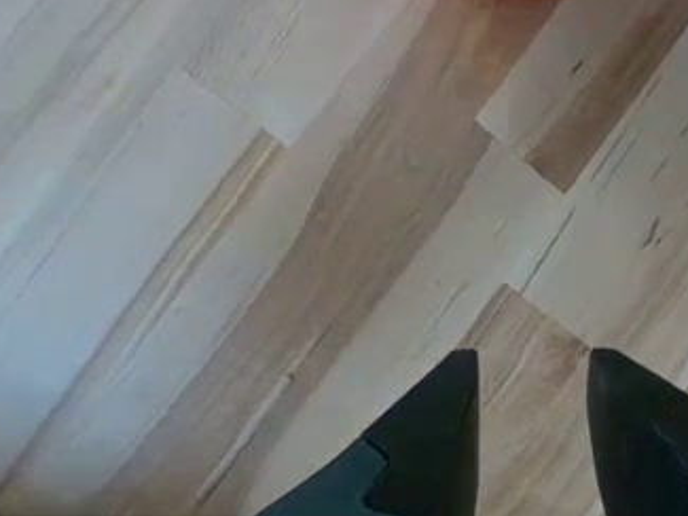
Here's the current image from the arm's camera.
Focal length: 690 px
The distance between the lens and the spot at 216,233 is 0.244 meters.
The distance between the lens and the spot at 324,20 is 0.241 meters.
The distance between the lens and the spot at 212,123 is 0.242 meters.
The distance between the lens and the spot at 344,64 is 0.242 meters.
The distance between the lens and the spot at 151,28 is 0.240 meters.
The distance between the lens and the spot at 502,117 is 0.244 meters.
